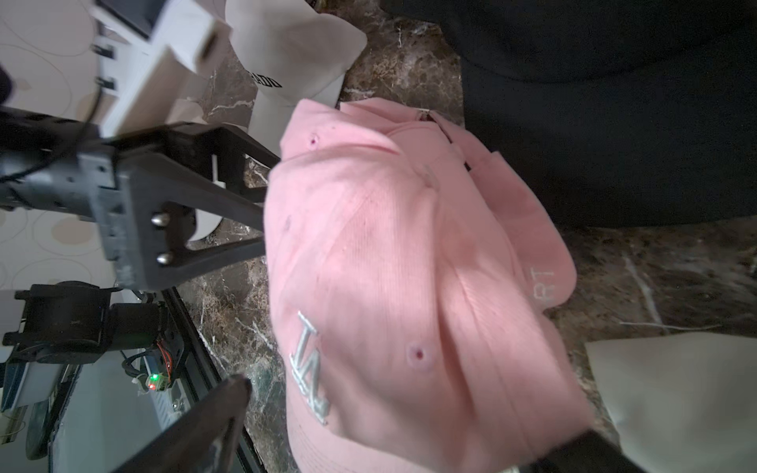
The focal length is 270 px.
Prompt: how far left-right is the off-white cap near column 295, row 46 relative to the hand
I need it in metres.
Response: 0.078 m left

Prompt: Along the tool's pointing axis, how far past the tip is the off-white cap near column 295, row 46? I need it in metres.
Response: 0.229 m

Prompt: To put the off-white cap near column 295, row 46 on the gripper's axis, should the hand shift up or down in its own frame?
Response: up

